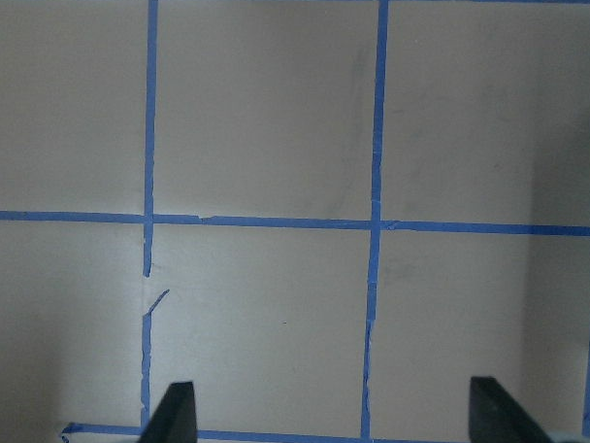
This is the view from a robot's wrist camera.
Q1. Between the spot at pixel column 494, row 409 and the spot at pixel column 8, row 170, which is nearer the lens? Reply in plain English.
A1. I'd say the spot at pixel column 494, row 409.

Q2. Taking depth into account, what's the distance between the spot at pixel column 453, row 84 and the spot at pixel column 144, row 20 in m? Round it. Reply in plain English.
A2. Just about 0.34 meters.

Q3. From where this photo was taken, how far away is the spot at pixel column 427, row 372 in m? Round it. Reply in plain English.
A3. Looks like 0.49 meters.

